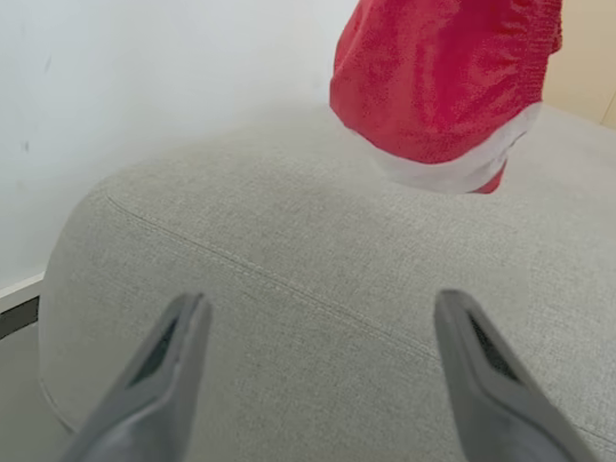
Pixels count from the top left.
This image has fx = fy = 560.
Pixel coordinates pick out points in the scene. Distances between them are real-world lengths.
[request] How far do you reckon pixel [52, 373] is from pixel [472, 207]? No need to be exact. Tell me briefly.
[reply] Around 16 in.
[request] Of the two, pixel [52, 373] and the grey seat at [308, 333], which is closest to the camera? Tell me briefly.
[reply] The grey seat at [308, 333], I think.
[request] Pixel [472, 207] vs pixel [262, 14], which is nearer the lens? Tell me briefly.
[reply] Looks like pixel [472, 207].
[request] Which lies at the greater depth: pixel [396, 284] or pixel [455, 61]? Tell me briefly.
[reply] Farther: pixel [396, 284]
